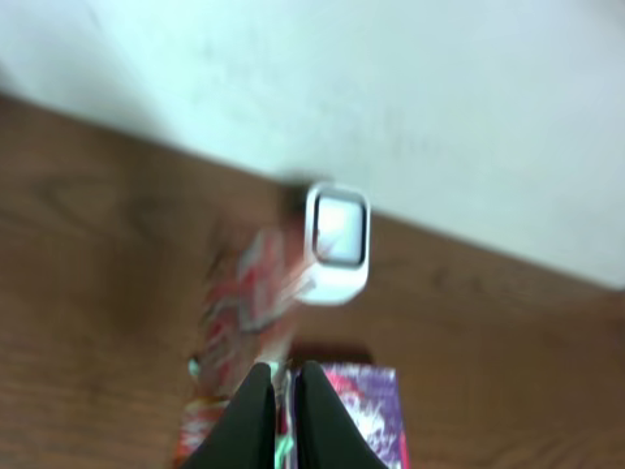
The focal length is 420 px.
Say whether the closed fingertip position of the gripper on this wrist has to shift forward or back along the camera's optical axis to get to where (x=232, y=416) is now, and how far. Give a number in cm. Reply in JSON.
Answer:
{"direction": "back", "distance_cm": 2.8}

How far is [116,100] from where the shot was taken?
0.44 m

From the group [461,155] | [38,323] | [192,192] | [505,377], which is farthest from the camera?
[505,377]

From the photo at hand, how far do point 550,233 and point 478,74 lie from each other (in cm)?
41.6

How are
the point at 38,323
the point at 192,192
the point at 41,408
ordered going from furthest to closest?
the point at 192,192, the point at 38,323, the point at 41,408

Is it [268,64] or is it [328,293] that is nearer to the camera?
[268,64]

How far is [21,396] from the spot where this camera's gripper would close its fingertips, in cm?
34.0

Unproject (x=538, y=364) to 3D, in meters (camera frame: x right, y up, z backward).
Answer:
(0.366, -0.211, -0.708)

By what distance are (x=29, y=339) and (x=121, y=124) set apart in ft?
0.82

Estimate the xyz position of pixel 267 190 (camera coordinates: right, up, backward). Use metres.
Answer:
(-0.060, 0.057, -0.557)

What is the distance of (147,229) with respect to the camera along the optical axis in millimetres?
444

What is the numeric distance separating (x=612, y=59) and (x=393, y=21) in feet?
0.73

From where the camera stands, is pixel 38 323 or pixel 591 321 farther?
pixel 591 321

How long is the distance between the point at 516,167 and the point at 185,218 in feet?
1.39

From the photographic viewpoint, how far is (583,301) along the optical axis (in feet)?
2.88

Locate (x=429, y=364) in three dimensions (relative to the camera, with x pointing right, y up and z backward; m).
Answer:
(0.156, -0.175, -0.580)

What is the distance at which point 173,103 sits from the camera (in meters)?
0.44

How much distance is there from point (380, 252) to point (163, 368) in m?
0.35

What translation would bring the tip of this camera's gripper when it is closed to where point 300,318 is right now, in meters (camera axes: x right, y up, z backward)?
(-0.008, -0.065, -0.406)

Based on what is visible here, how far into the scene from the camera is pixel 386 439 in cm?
42.2

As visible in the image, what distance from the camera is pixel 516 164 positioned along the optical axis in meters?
0.56

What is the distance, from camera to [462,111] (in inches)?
18.55

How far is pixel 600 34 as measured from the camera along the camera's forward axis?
0.40m

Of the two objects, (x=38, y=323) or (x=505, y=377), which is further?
(x=505, y=377)

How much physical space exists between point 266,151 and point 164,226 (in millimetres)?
153

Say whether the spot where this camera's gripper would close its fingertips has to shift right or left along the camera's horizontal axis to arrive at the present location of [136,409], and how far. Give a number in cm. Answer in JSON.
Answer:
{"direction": "left", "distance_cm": 15.1}

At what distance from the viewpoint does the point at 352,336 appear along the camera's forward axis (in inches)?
20.85
